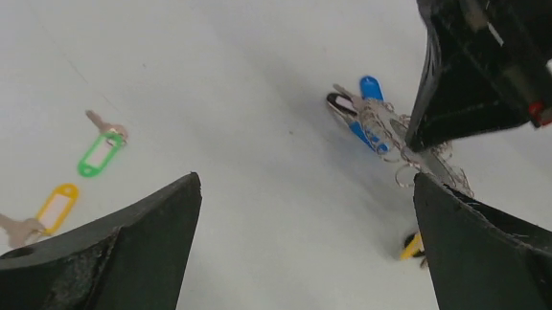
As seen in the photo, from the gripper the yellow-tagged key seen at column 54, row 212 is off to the left.
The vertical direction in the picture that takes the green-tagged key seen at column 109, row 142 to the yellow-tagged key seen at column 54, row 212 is down.
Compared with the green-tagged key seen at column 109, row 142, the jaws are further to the right in the image.
